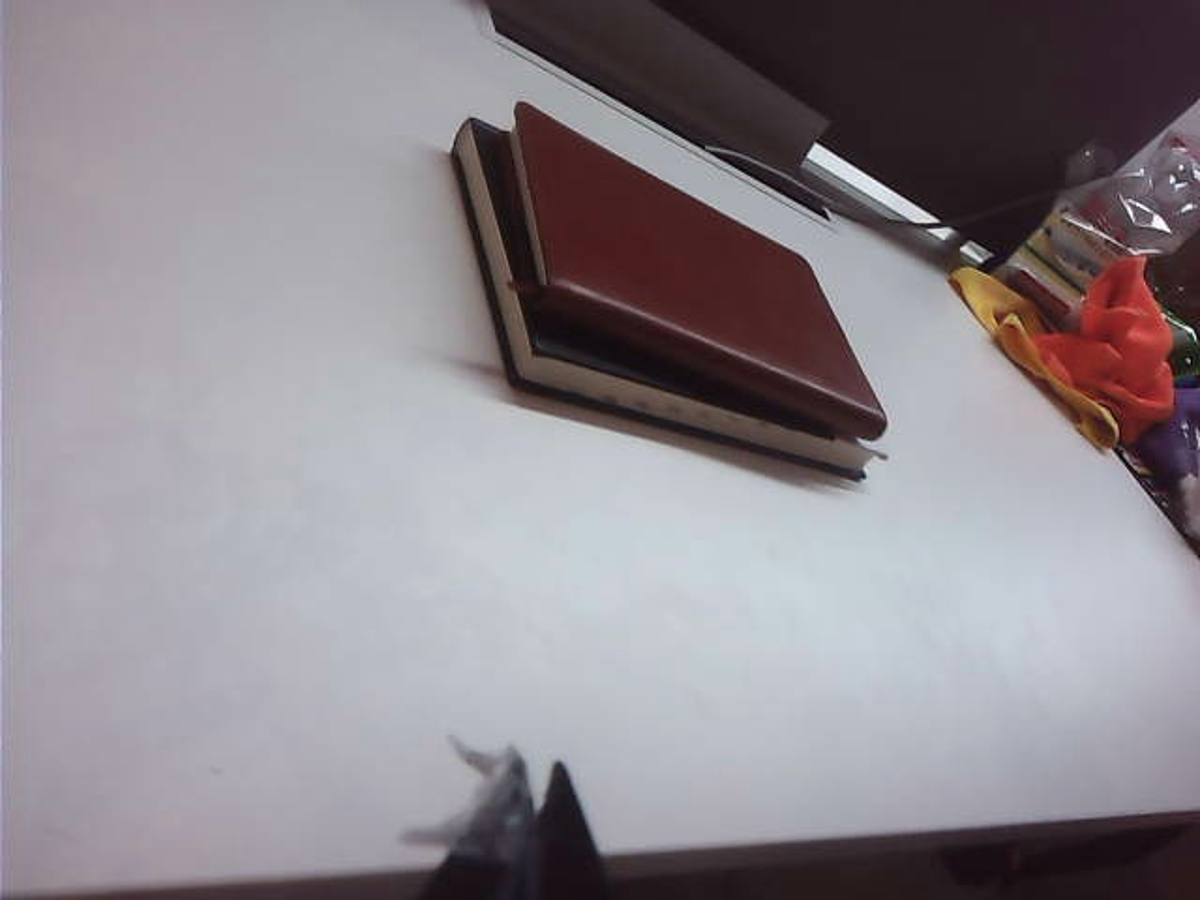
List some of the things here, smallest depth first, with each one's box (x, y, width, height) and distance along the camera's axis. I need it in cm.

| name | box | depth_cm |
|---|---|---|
| black book | [452, 120, 429, 358] | 35.2 |
| brown leather notebook | [512, 103, 375, 336] | 39.8 |
| black monitor | [534, 0, 666, 253] | 89.5 |
| orange cloth | [1033, 257, 141, 185] | 89.6 |
| yellow cloth | [951, 268, 168, 180] | 92.4 |
| clear plastic bag | [998, 131, 202, 199] | 95.1 |

